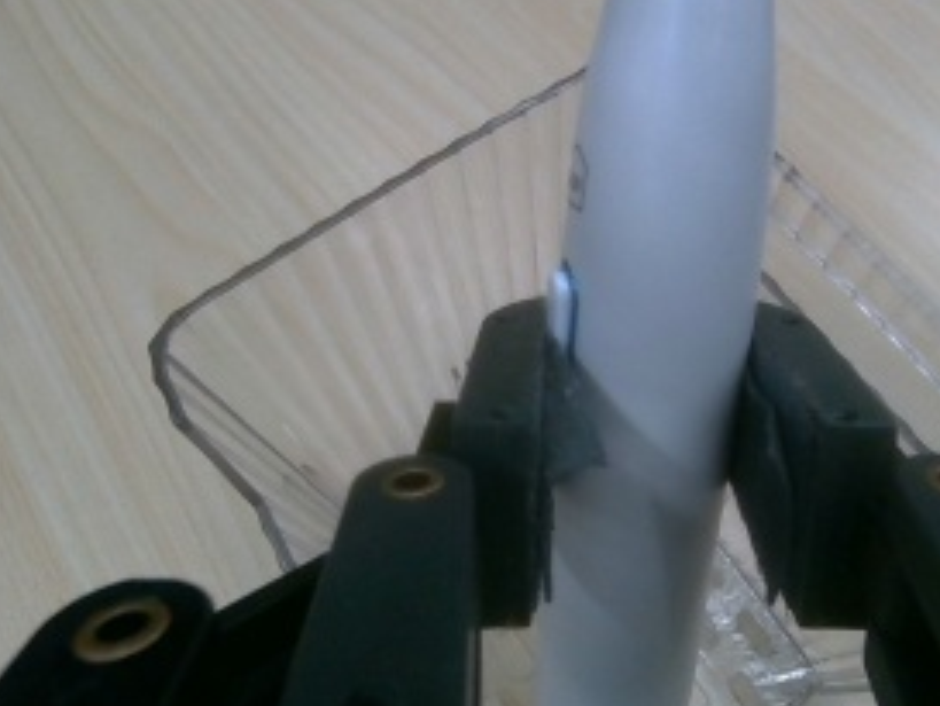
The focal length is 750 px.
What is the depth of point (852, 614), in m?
0.07
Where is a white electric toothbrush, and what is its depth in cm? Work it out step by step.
Location: (655, 284)
Edge pixels: (552, 296), (750, 322)
Size in pixels = sqrt((750 - 552)^2 + (322 - 296)^2) = 200 px
Actual size: about 2.3 cm
Distance from the camera = focal length * actual size / size in pixels = 750 * 2.3 / 200 = 8.6 cm
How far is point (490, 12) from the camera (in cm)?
28.7
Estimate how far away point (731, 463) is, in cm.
9.4
